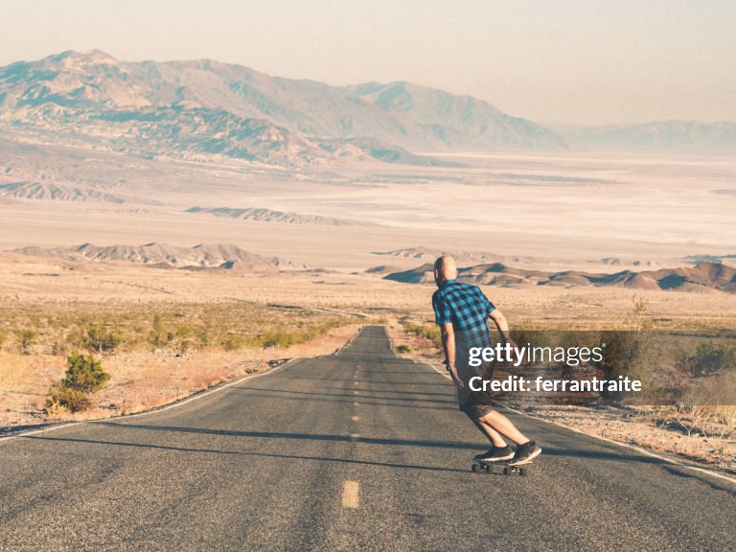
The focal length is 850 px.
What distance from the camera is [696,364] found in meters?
31.2

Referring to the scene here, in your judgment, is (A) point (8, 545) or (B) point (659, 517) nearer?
(A) point (8, 545)

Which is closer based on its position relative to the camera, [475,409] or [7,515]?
[7,515]

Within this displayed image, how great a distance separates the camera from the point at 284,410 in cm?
1623

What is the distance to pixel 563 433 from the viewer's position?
14.2 meters

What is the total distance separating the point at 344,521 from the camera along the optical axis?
7.25m

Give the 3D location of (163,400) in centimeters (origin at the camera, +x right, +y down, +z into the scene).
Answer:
(-462, 281, 1914)

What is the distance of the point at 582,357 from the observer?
28.5 m

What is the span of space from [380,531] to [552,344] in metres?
27.4

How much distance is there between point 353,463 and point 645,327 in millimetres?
18660

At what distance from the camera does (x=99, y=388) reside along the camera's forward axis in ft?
66.9

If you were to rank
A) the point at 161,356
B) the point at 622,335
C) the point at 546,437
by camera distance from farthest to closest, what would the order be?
the point at 161,356 → the point at 622,335 → the point at 546,437

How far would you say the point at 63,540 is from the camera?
252 inches

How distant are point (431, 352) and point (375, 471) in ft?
135

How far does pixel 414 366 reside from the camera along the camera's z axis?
3524cm

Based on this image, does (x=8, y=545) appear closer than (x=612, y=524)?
Yes

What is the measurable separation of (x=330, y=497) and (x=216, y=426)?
5.41 metres

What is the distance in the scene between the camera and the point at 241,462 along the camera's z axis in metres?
9.80

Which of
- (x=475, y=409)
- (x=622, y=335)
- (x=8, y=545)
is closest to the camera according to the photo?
(x=8, y=545)

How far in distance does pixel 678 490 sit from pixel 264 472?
4460 mm

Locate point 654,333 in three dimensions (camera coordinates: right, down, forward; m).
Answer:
(9.39, 1.88, 28.00)

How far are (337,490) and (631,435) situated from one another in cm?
867

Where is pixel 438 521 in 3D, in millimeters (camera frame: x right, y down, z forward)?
(612, 2139, 7394)
